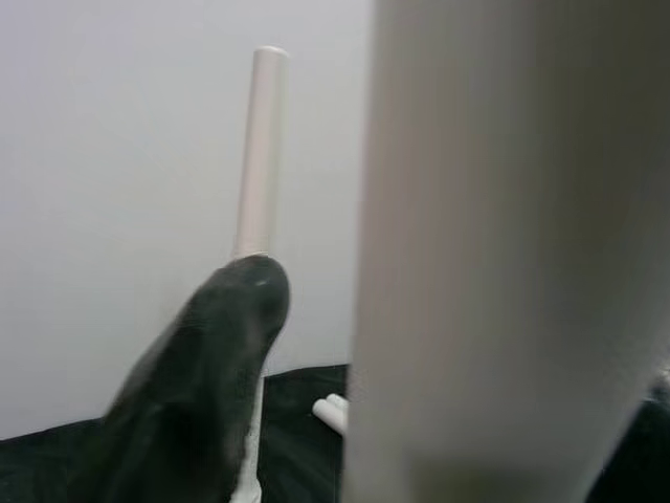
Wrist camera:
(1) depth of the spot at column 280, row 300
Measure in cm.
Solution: 9.2
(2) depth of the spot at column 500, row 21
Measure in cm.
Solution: 8.6
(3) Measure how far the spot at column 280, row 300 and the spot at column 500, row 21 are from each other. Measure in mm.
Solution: 74
